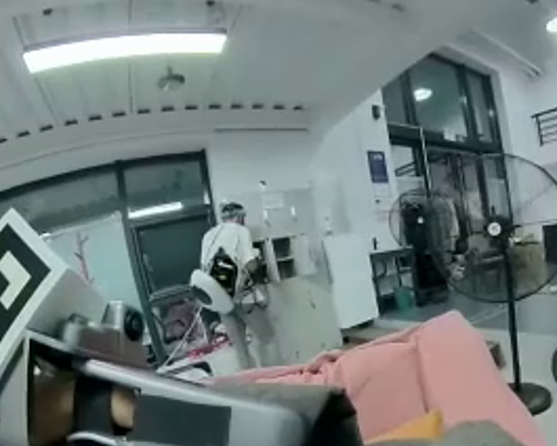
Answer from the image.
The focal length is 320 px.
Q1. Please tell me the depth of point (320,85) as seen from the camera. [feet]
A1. 11.9

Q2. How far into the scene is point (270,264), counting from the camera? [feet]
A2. 10.6

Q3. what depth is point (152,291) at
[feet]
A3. 12.3

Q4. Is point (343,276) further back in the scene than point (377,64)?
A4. yes

